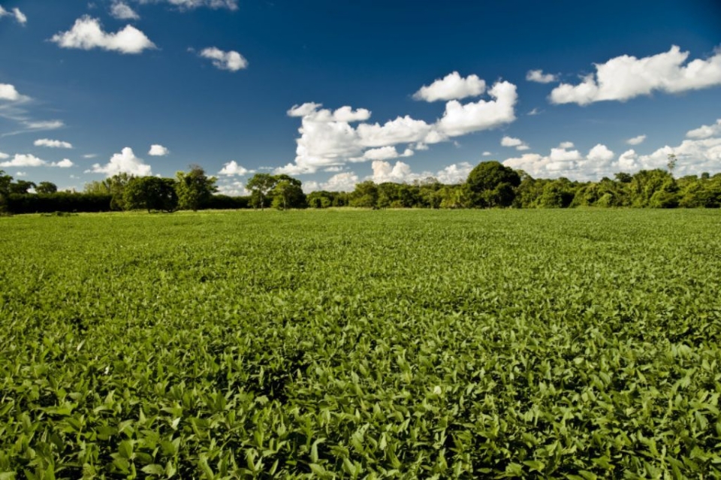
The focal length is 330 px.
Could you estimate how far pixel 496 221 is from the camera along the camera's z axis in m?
38.4

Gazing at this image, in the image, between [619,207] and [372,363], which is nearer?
[372,363]

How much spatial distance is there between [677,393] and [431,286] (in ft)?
17.0

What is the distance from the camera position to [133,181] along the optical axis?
7706cm

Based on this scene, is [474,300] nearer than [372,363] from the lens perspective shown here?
No

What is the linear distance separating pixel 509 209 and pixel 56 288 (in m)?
73.2

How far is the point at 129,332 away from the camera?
5.43m

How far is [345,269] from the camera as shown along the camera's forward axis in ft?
36.2

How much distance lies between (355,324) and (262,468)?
3.15 metres

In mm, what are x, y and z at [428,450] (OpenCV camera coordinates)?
(597, 1848, 2898)

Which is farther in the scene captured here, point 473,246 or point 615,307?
point 473,246

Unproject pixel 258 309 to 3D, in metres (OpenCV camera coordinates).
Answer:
(-1.96, 1.33, 6.34)

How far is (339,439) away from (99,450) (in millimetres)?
2025

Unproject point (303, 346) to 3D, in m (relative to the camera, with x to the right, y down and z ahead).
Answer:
(-0.85, 1.60, 4.95)

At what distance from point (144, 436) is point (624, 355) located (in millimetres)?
5460

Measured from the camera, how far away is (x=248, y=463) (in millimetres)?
2443

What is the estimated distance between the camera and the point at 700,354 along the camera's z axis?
4.16 m

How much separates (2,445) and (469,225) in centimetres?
3299

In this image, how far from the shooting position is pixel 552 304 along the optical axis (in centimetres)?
665

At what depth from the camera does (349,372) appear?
4.22m

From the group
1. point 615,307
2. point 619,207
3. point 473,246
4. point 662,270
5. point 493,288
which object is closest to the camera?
point 615,307

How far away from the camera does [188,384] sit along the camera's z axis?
13.0 feet

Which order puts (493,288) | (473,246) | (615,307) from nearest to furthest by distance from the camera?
1. (615,307)
2. (493,288)
3. (473,246)
